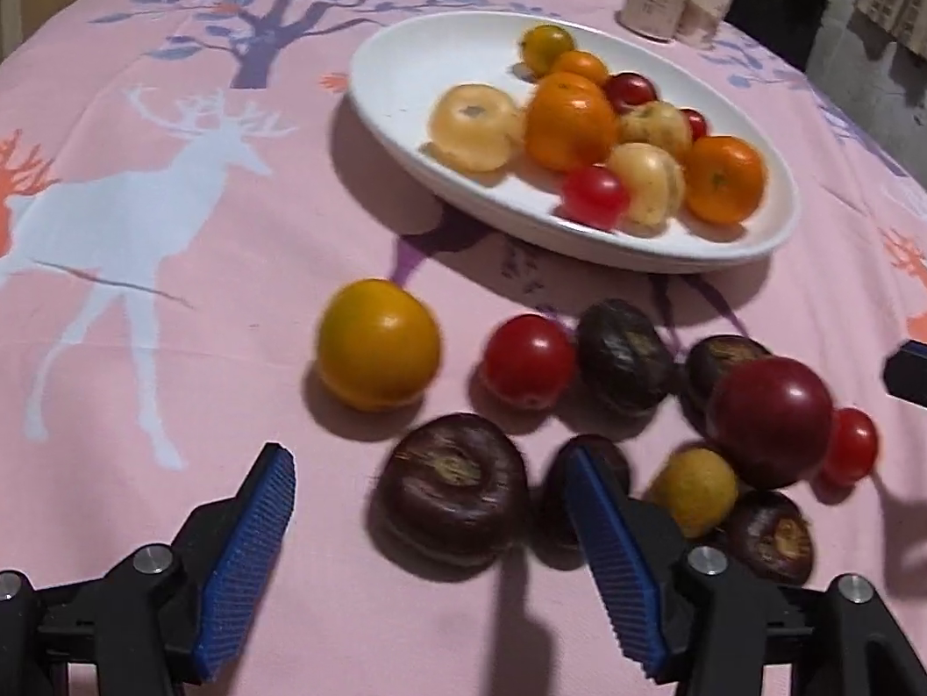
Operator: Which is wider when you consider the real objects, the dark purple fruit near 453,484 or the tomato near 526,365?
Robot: The dark purple fruit.
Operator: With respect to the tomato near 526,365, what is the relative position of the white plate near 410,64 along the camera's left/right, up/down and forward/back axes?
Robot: Left 1.6 in / up 6.5 in / forward 5.5 in.
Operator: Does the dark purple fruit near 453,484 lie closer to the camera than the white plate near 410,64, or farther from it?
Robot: Closer.
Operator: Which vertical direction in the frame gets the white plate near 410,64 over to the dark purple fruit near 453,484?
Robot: Down.
